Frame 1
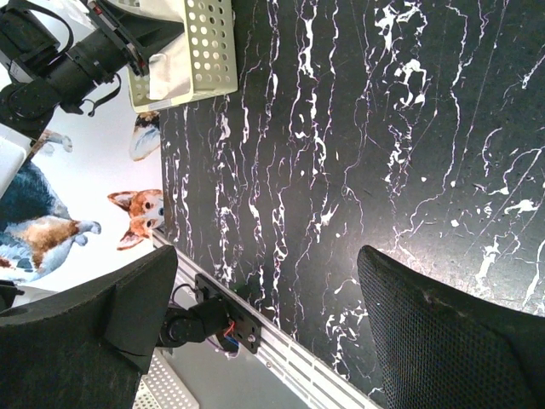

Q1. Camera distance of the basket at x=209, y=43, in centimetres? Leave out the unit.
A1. 43.6

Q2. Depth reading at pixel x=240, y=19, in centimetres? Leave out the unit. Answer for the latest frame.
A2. 45.8

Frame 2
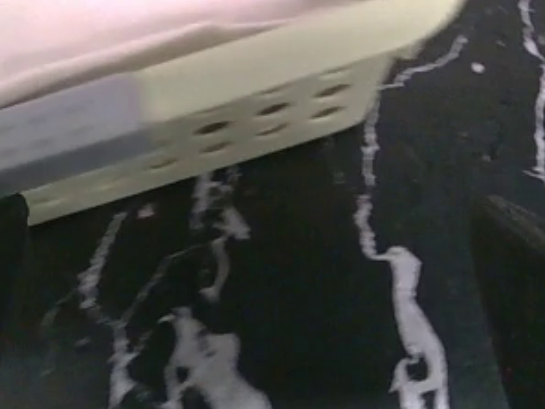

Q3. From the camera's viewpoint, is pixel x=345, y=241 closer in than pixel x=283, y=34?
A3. no

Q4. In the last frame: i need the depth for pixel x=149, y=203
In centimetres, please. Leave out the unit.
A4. 20.3

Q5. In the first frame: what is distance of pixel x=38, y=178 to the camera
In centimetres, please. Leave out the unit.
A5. 63.3

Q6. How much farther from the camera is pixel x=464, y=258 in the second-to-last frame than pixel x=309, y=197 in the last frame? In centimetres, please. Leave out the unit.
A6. 9.9

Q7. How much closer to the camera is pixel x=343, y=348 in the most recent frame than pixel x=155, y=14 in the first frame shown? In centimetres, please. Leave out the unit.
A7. 28.8

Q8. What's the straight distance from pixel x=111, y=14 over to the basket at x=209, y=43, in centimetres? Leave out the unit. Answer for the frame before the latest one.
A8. 14.3

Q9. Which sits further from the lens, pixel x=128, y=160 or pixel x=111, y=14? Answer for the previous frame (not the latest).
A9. pixel x=128, y=160

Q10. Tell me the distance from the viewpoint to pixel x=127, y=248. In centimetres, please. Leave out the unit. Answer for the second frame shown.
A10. 20.0

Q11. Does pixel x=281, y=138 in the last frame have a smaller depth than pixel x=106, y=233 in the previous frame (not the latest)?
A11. yes

